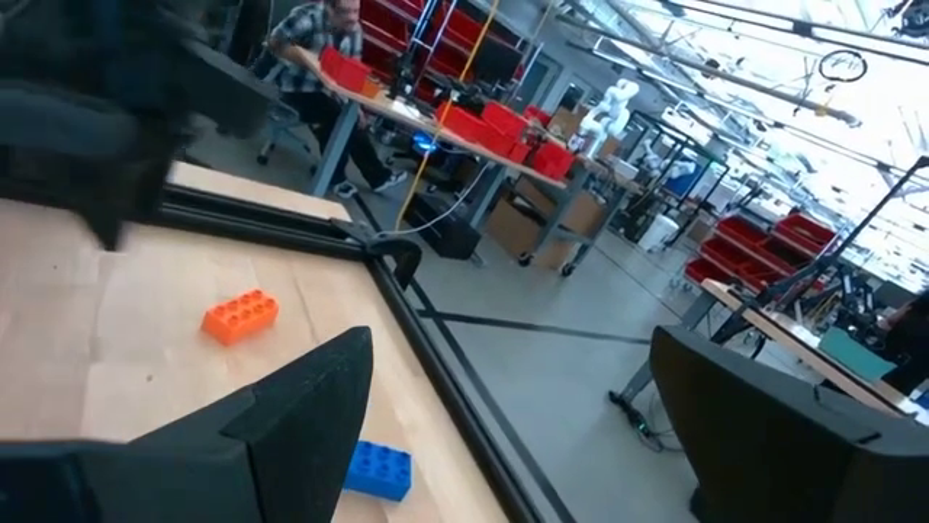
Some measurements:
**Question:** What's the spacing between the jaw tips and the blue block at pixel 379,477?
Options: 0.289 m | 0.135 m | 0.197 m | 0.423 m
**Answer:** 0.289 m

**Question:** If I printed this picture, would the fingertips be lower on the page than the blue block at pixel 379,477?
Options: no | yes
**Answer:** no

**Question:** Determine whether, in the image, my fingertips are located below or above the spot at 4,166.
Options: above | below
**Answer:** below

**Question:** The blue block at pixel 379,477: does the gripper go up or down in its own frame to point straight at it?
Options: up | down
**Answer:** down

